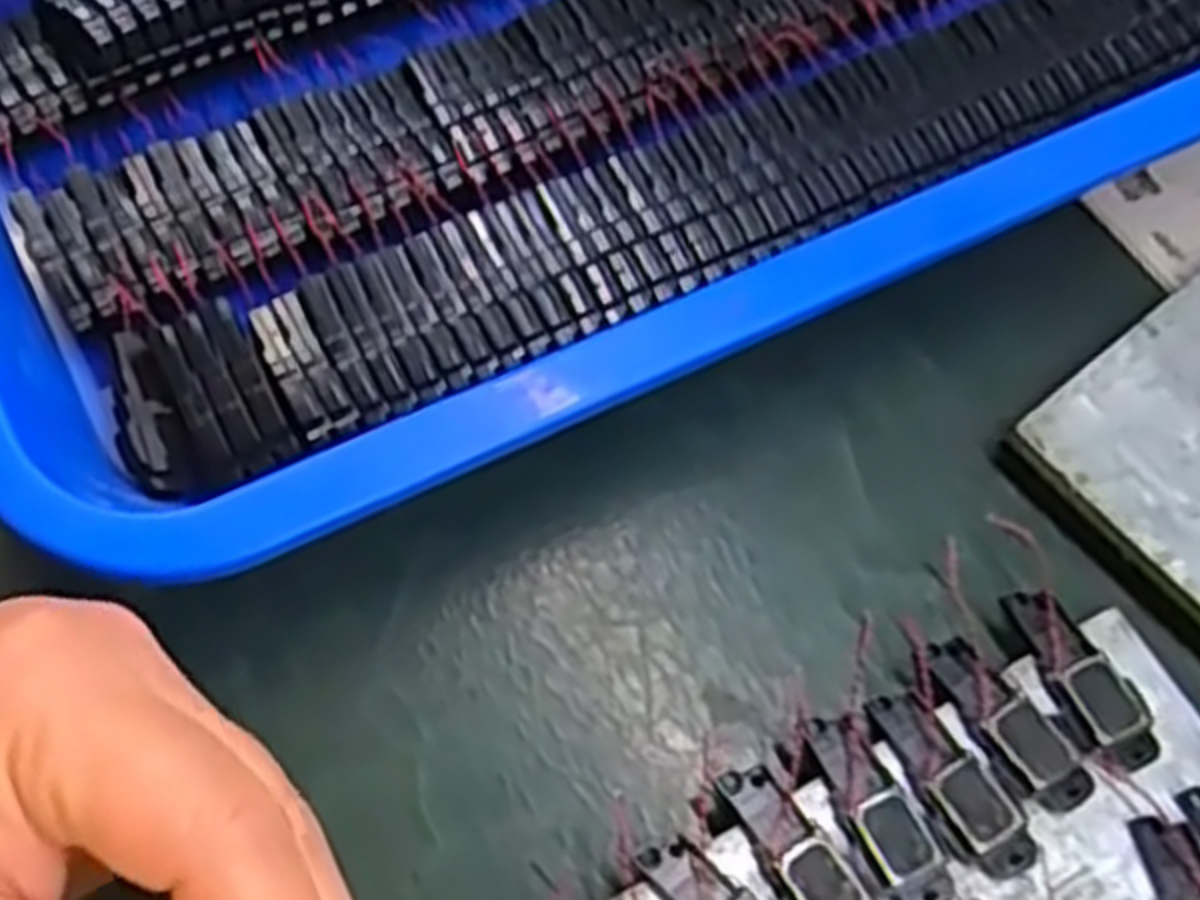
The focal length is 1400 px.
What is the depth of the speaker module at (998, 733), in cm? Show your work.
Opposite edges: (931, 644), (1078, 806)
Real size ≈ 4.3 cm
Apparent size = sqrt((1078 - 931)^2 + (806 - 644)^2) = 219 px
Depth = focal length * real size / apparent size = 1400 * 4.3 / 219 = 27.5 cm
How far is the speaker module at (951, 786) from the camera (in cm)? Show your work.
Opposite edges: (885, 696), (1020, 872)
Real size ≈ 4.3 cm
Apparent size = sqrt((1020 - 885)^2 + (872 - 696)^2) = 222 px
Depth = focal length * real size / apparent size = 1400 * 4.3 / 222 = 27.1 cm
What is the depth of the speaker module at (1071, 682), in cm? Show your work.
Opposite edges: (1024, 593), (1143, 768)
Real size ≈ 4.3 cm
Apparent size = sqrt((1143 - 1024)^2 + (768 - 593)^2) = 212 px
Depth = focal length * real size / apparent size = 1400 * 4.3 / 212 = 28.4 cm
